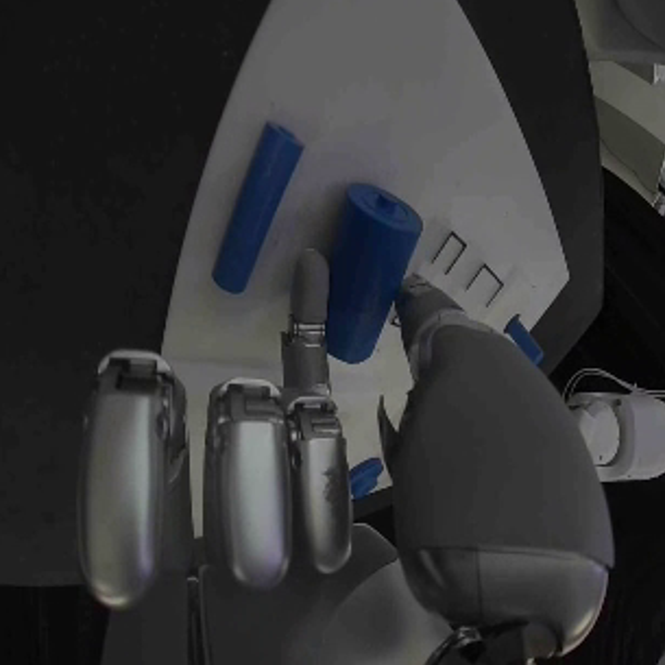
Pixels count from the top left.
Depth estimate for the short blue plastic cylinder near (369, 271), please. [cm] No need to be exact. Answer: I'd say 11 cm.
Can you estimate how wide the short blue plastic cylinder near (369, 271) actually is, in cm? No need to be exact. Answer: Looks like 3 cm.
